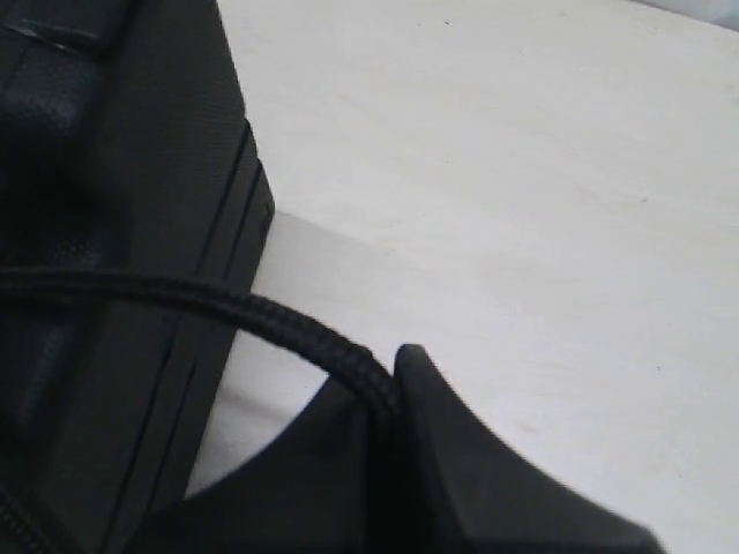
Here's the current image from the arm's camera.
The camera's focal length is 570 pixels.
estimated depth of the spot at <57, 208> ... 143 millimetres.
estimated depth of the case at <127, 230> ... 160 millimetres.
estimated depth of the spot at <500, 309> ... 345 millimetres.
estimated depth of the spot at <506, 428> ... 323 millimetres.
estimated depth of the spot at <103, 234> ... 154 millimetres.
